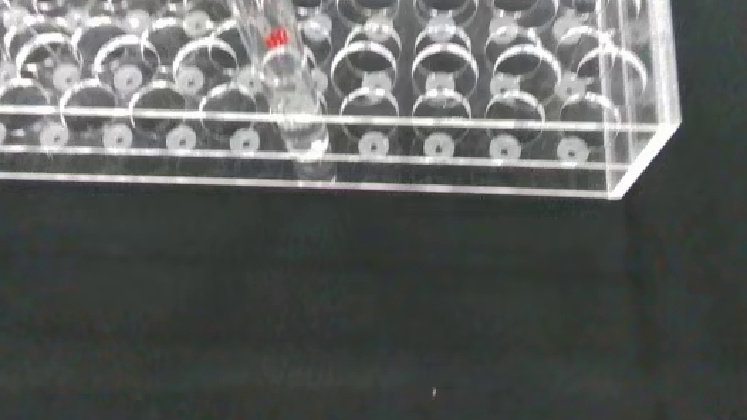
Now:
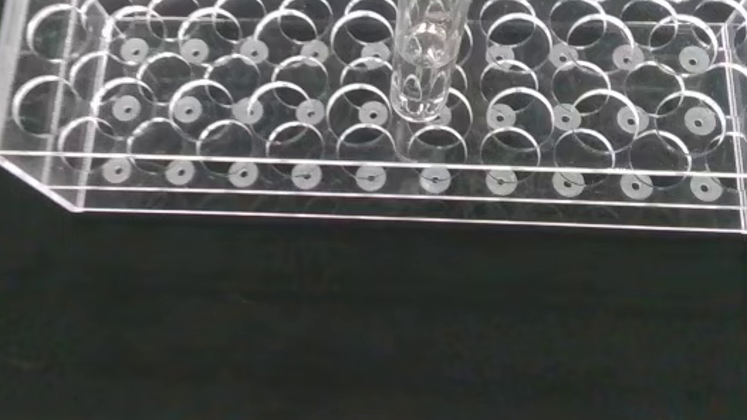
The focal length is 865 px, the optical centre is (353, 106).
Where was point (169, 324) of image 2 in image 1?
[45, 288]
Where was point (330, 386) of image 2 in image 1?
[205, 344]
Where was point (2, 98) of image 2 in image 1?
out of view
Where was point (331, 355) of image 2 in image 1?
[207, 313]
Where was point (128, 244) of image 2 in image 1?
[6, 211]
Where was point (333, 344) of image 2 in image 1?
[209, 302]
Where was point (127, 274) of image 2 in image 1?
[3, 241]
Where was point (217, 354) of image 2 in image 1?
[93, 316]
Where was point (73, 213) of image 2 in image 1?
out of view
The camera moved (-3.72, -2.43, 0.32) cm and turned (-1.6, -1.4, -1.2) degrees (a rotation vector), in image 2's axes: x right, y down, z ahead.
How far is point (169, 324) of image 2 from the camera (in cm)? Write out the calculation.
In image 1: (45, 288)
Lens distortion: small
Without the rotation = (45, 288) rotated by (1.6, 1.4, 1.2) degrees = (67, 255)
Disparity in x = 67 - 169 = -102 px
Pixels from centre = 67 - 353 = -286 px
Depth = (focal length · move right - pixels from centre · move ahead) / disparity = (865 · (-3.72) - (-286) · 0.32) / (-102) = (-3217.8 - (-91.52)) / (-102) = -3126.28 / (-102) = 30.6 cm
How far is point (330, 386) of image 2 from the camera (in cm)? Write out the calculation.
In image 1: (205, 344)
Lens distortion: small
Without the rotation = (205, 344) rotated by (1.6, 1.4, 1.2) degrees = (223, 314)
Disparity in x = 223 - 330 = -107 px
Pixels from centre = 223 - 353 = -130 px
Depth = (focal length · move right - pixels from centre · move ahead) / disparity = (865 · (-3.72) - (-130) · 0.32) / (-107) = (-3217.8 - (-41.6)) / (-107) = -3176.2 / (-107) = 29.7 cm
